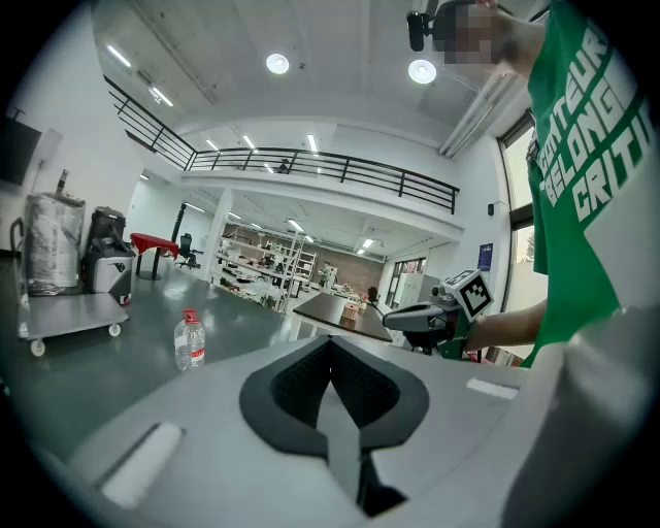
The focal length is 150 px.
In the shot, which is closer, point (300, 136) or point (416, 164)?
point (416, 164)

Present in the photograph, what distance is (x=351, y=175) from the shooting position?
124.36 inches

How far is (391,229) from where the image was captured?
4115mm

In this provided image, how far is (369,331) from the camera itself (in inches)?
45.79

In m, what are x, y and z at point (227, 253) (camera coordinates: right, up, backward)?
(-2.529, 0.210, -3.427)

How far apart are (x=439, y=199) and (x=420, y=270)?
2.502 metres

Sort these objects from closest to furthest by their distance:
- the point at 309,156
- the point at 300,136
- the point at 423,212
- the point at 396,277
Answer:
the point at 423,212, the point at 309,156, the point at 300,136, the point at 396,277

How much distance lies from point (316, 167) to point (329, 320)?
3331mm

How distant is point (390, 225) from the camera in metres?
3.799

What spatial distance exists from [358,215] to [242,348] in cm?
294.6

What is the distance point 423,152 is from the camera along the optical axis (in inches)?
124.14

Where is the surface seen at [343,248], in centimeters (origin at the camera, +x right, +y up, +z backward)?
(62.4, 62.0, -697.7)

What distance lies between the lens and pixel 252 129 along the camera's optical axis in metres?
4.949

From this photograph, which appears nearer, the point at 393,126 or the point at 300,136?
the point at 393,126

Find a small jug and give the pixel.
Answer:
(190, 341)

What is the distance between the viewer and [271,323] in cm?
244.6

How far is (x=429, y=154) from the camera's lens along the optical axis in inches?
123.25

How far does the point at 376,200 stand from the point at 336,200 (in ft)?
2.543
